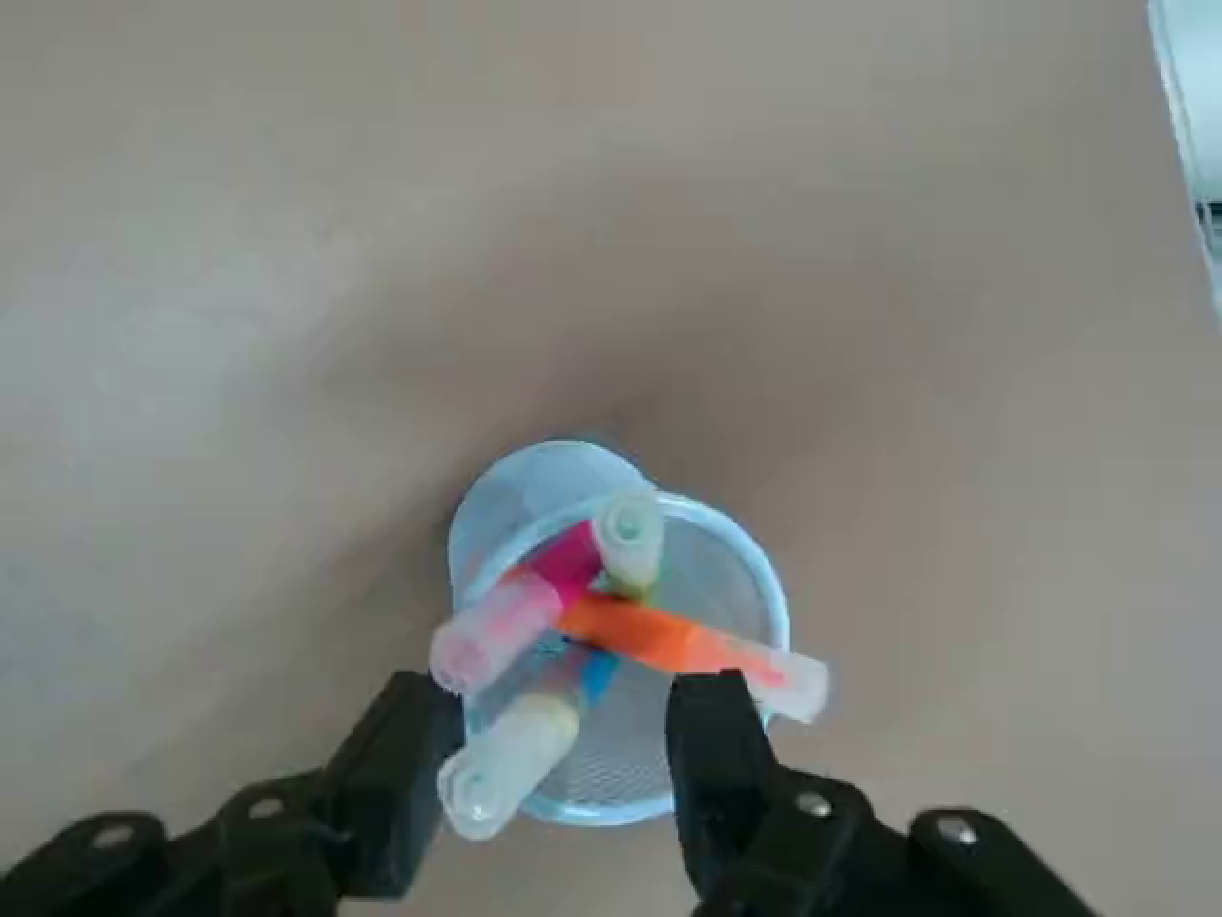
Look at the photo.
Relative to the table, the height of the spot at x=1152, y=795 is 0.0 cm.
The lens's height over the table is 25.7 cm.
